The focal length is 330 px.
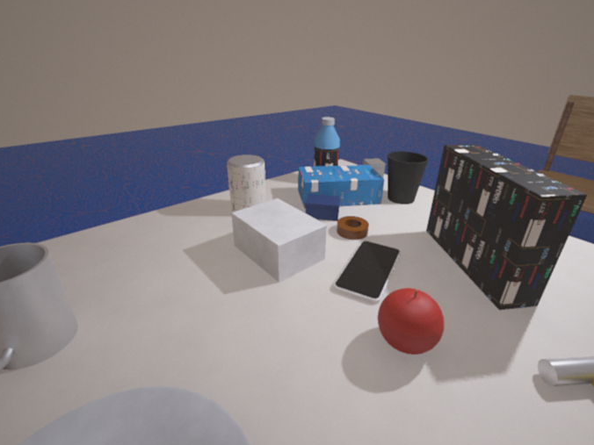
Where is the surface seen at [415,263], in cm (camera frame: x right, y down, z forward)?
(19.8, 6.9, 54.1)

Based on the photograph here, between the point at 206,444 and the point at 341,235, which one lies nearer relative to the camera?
the point at 206,444

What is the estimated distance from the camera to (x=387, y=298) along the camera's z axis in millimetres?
382

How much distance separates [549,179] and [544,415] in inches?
10.87

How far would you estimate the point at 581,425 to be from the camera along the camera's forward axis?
1.016 feet

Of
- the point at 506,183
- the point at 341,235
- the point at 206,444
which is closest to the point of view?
the point at 206,444

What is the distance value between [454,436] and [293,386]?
0.520 feet

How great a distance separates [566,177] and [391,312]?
1.836 meters

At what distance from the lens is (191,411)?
1.026 feet

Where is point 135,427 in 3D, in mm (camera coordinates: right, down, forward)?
(-143, 184, 307)

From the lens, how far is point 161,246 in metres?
0.587

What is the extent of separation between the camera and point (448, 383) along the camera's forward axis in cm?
35.0

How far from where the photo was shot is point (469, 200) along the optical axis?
0.493m

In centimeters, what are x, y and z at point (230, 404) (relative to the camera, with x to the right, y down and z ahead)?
(-6.4, 18.0, 33.5)

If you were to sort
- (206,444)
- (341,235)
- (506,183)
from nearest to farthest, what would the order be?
(206,444) → (506,183) → (341,235)

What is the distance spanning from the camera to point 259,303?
0.460 m

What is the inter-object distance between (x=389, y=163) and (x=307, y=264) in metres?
0.334

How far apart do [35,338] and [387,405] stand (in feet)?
1.227

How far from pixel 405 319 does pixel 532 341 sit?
18.6 cm

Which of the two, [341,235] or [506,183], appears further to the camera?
[341,235]

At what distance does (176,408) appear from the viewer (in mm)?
316

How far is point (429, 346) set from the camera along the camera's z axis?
13.92 inches
